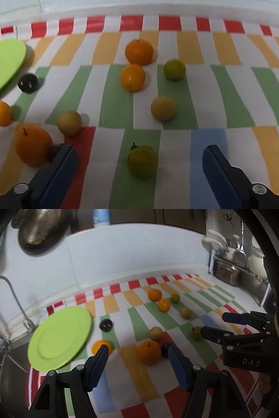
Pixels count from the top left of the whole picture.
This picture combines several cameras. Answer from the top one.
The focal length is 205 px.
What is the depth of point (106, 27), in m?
0.394
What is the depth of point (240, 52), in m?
0.318
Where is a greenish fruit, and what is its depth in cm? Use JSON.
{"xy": [141, 160], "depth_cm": 16.7}
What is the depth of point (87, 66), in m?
0.305
